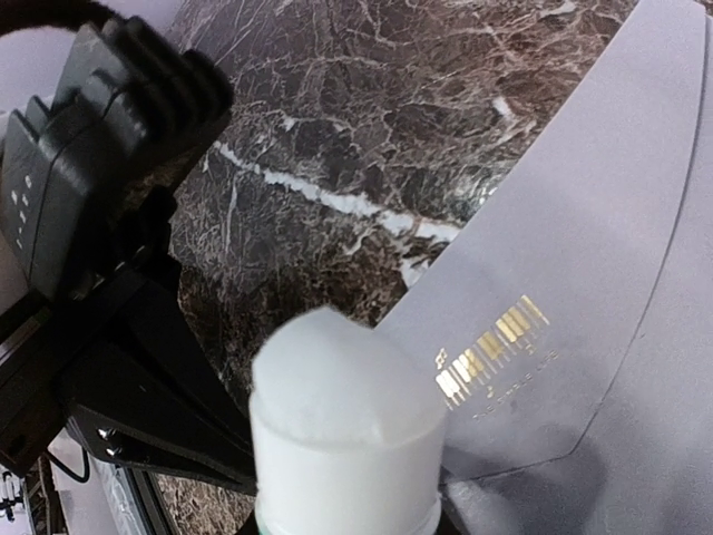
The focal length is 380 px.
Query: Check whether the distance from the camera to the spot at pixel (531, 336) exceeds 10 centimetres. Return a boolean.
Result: False
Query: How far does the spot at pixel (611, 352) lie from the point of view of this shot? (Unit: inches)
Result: 3 inches
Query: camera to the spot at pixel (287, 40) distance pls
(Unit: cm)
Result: 17 centimetres
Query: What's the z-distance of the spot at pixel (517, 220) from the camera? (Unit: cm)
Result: 9 centimetres
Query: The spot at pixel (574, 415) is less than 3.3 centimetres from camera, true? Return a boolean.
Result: False
